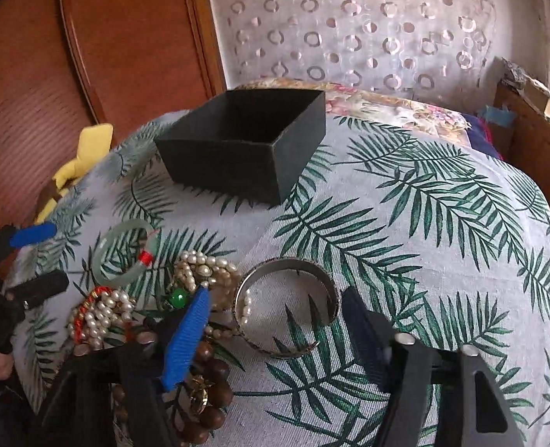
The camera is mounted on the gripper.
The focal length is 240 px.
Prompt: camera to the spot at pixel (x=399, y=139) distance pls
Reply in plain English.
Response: Seen from the camera, the spot at pixel (x=399, y=139) lies at a depth of 24.1 centimetres.

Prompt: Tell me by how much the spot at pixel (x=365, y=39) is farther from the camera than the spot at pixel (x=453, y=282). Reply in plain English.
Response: The depth offset of the spot at pixel (x=365, y=39) relative to the spot at pixel (x=453, y=282) is 122.0 centimetres.

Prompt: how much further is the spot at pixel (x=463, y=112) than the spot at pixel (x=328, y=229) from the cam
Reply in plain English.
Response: Seen from the camera, the spot at pixel (x=463, y=112) lies further off than the spot at pixel (x=328, y=229) by about 119.4 centimetres.

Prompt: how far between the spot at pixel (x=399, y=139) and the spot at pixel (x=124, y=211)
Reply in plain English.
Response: Going straight from the spot at pixel (x=399, y=139) to the spot at pixel (x=124, y=211) covers 32.0 centimetres.

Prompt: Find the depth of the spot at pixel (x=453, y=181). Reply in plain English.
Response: The spot at pixel (x=453, y=181) has a depth from the camera of 18.6 centimetres.

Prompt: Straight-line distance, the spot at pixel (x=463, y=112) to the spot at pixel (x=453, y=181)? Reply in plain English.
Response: The spot at pixel (x=463, y=112) and the spot at pixel (x=453, y=181) sit about 203.2 centimetres from each other.

